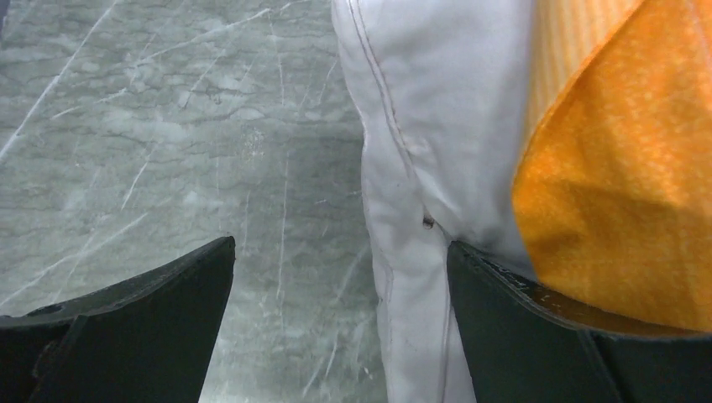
Q: What's the camera's distance to the surface at (297, 340)? (Unit: cm) A rough figure will do.
A: Roughly 21 cm.
Q: At what distance from the camera does the surface at (390, 205) appear? (Unit: cm) A rough figure will do.
A: Roughly 14 cm.
Q: For this image, determine the depth of the surface at (255, 214). (Unit: cm) A rough figure will do.
A: Roughly 22 cm.
Q: Is the distance from the camera to the surface at (541, 217) smaller than the distance from the camera to the surface at (274, 101)?
A: Yes.
